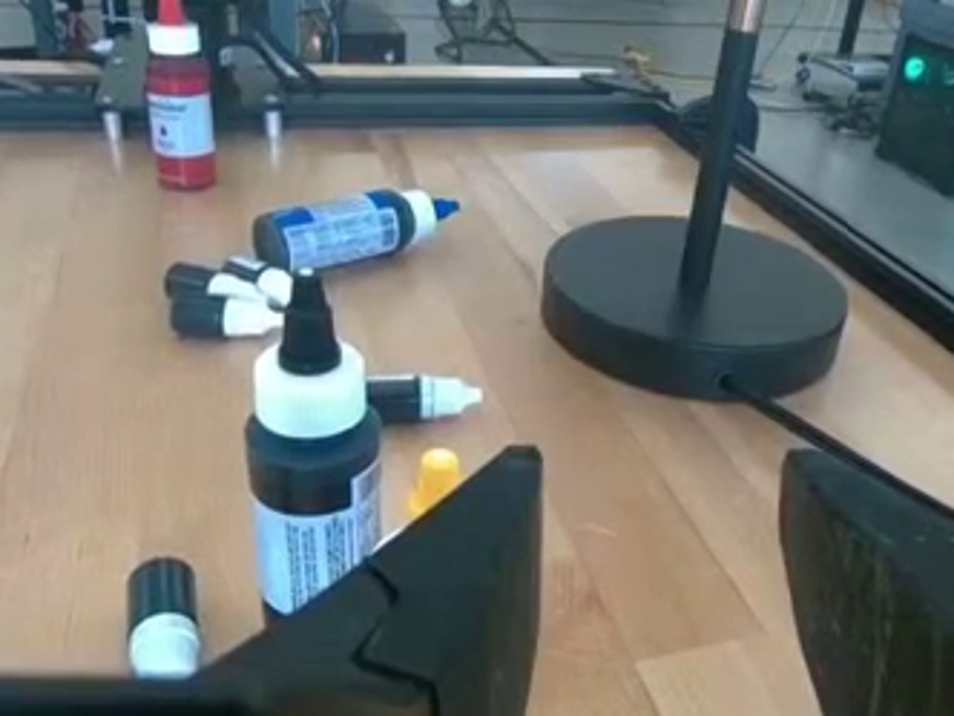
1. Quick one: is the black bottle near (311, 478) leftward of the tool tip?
Yes.
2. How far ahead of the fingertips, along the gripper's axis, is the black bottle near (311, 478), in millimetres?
I'd say 109 millimetres.
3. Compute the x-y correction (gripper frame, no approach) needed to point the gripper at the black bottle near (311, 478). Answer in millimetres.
Shift 74 millimetres to the left and 55 millimetres down.
